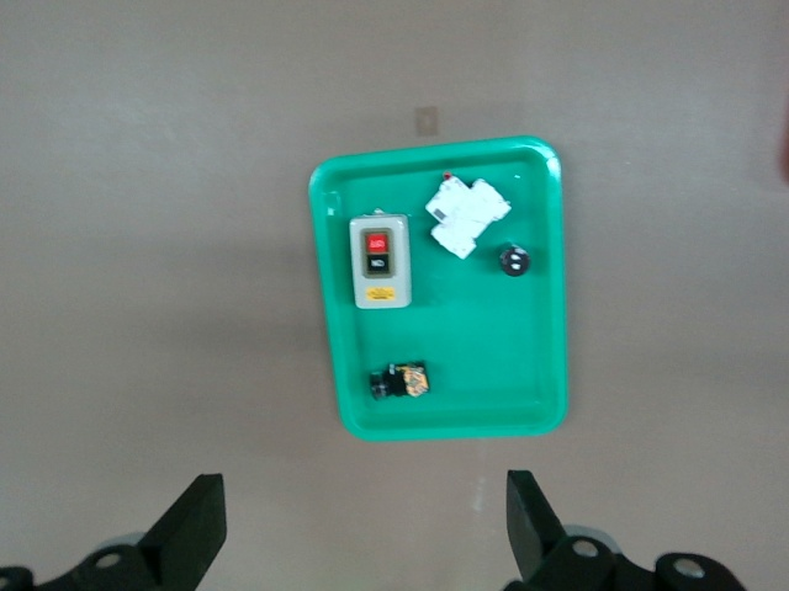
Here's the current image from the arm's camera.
In the left-right direction, how far is the green tray located at (486, 329) from the fingers in millimetres? Roughly is fine. Spell it out.
=> Right by one hundred twelve millimetres.
How far are you from the switch box located at (379, 234)? Measure from the fingertips. I need it in millimetres. Roughly is fine. Spell it out.
=> Three hundred fifty-seven millimetres.
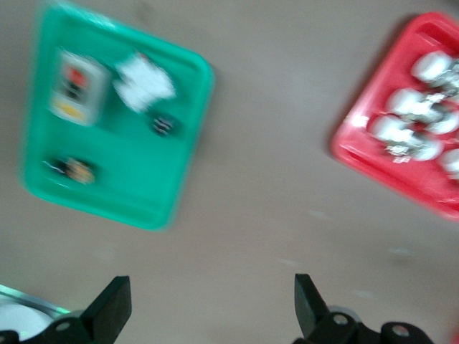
In the left-right direction, how far is the green tray located at (142, 165) from the fingers in millimetres? Roughly is fine. Spell it out.
=> Left by one hundred fifty-eight millimetres.
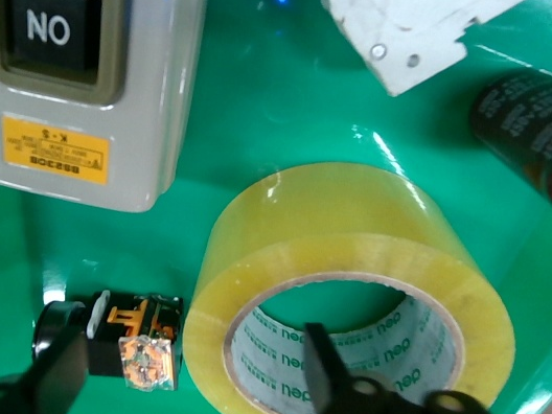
In the left-right direction, how far is the green tray located at (285, 94) from the fingers in millimetres? Roughly is fine. Spell it out.
=> Right by thirty-four millimetres.
